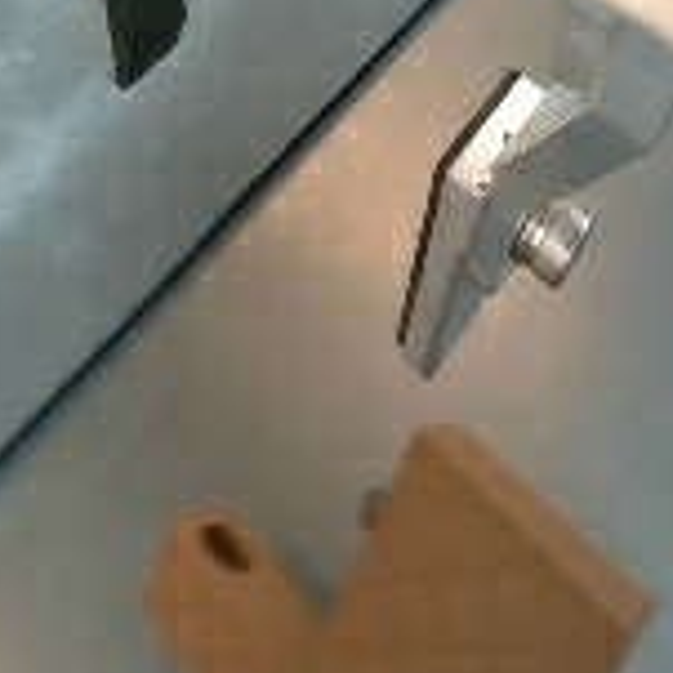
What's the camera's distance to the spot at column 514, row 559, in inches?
Along the camera's viewing axis, the spot at column 514, row 559 is 6.8 inches out.

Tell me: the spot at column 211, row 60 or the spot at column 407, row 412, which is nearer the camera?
Of the spot at column 211, row 60 and the spot at column 407, row 412, the camera is closer to the spot at column 407, row 412.

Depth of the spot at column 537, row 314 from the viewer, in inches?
The camera is separated from the spot at column 537, row 314 by 12.3 inches.

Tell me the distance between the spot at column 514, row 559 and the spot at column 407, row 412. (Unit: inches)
Measured in 3D, the distance from the spot at column 514, row 559 to the spot at column 407, row 412 is 4.9 inches.

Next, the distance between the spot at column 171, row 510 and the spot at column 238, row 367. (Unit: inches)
A straight line from the spot at column 171, row 510 to the spot at column 238, row 367 would be 2.3 inches long.

